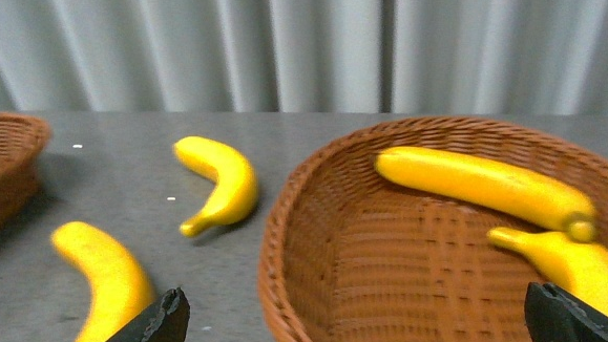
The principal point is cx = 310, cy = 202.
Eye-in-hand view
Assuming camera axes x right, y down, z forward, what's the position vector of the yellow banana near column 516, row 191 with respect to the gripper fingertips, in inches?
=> (6.0, -1.2, 8.8)
